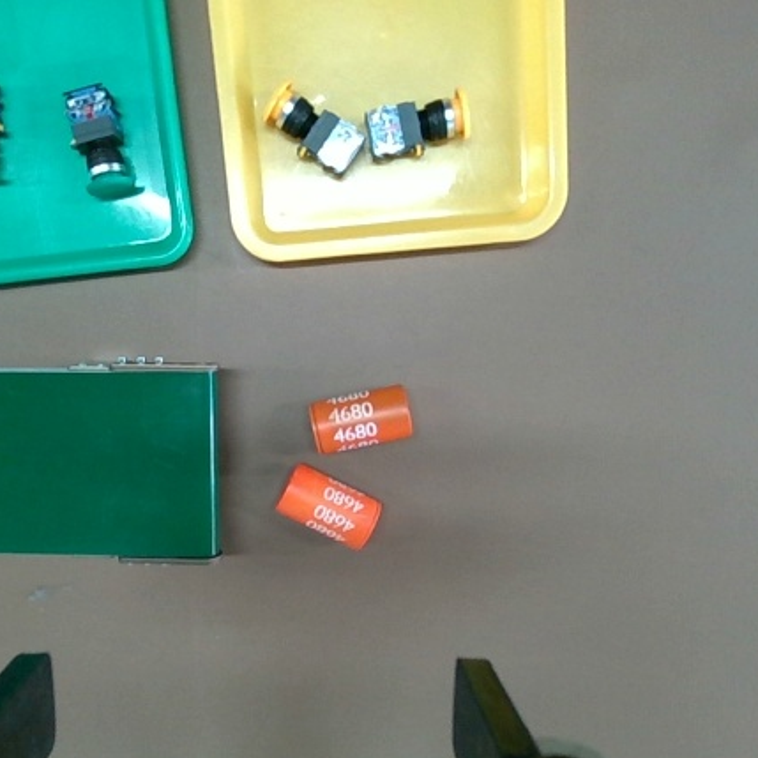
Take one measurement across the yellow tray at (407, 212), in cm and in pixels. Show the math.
Real size ~ 26.6 cm
Edges: (223, 132), (566, 126)
Apparent size = sqrt((566 - 223)**2 + (132 - 126)**2) = 343 px
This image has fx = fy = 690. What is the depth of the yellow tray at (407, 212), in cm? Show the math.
Distance = focal length * real size / apparent size = 690 * 26.6 / 343 = 53.5 cm
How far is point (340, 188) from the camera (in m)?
0.559
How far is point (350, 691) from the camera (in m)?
0.642
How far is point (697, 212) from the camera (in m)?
0.553
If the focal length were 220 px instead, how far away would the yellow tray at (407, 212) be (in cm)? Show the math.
Distance = focal length * real size / apparent size = 220 * 26.6 / 343 = 17.1 cm
